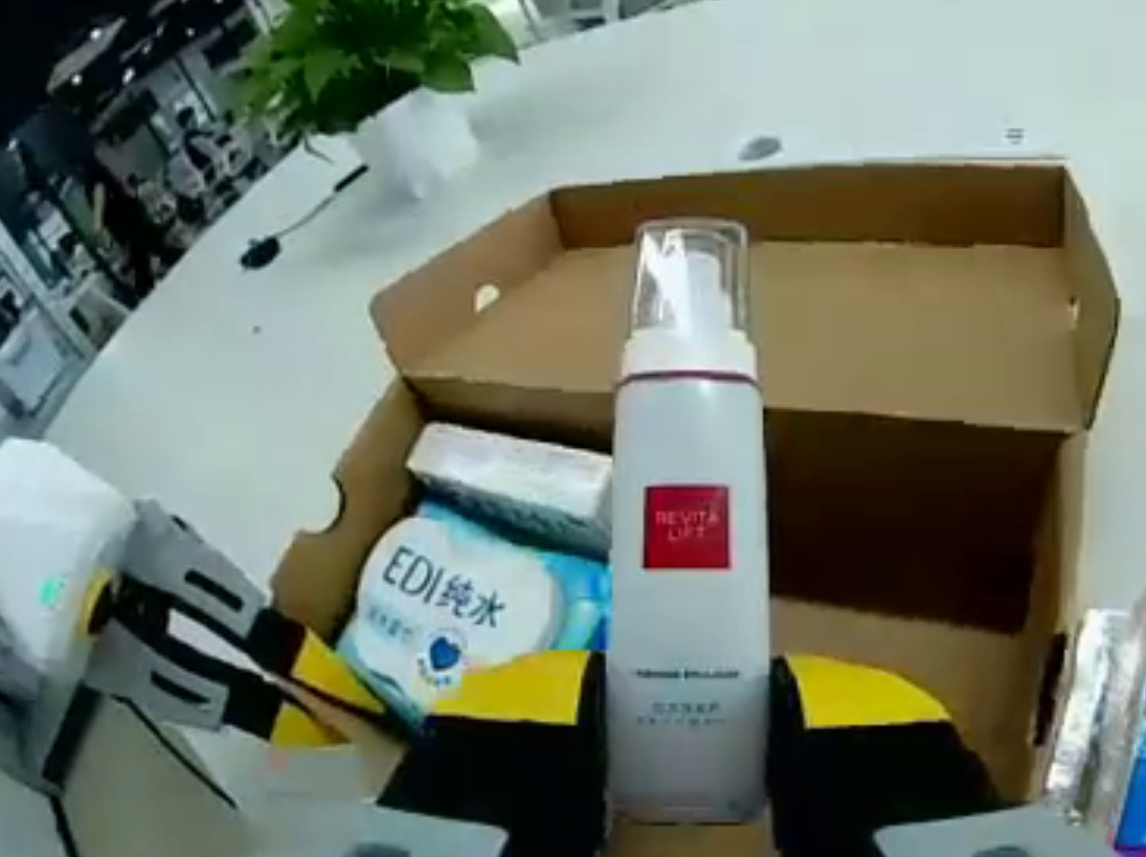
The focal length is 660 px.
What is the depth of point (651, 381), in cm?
12.2
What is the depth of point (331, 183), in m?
1.118
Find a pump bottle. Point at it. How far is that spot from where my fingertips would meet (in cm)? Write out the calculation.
Where the fingertips would meet: at (716, 633), depth ≈ 12.8 cm
Pump bottle: at (686, 538), depth ≈ 10.6 cm
Ahead = object depth - fingertip depth = 10.6 - 12.8 = -2.2 cm
Right of the fingertips ≈ -0.7 cm
Down from the fingertips ≈ -2.7 cm
Total distance = sqrt(ahead^2 + right^2 + down^2) = sqrt((-2.2)^2 + (-0.7)^2 + (-2.7)^2) = 3.6 cm
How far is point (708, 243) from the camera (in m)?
0.136
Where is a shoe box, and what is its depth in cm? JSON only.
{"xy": [864, 381], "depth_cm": 21.0}
